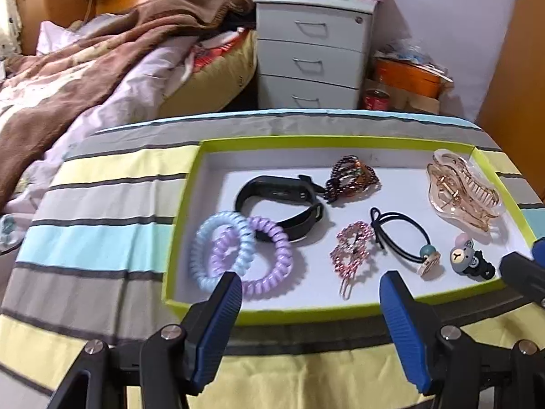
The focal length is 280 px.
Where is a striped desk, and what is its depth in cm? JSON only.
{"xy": [99, 241], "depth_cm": 18.3}
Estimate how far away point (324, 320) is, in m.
0.154
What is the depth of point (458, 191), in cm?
20.9
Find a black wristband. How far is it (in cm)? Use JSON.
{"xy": [286, 205], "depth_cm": 22.3}
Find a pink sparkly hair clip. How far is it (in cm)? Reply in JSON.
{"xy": [350, 251], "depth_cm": 19.4}
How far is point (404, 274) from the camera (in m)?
0.188
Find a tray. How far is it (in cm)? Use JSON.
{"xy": [314, 312], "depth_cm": 14.0}
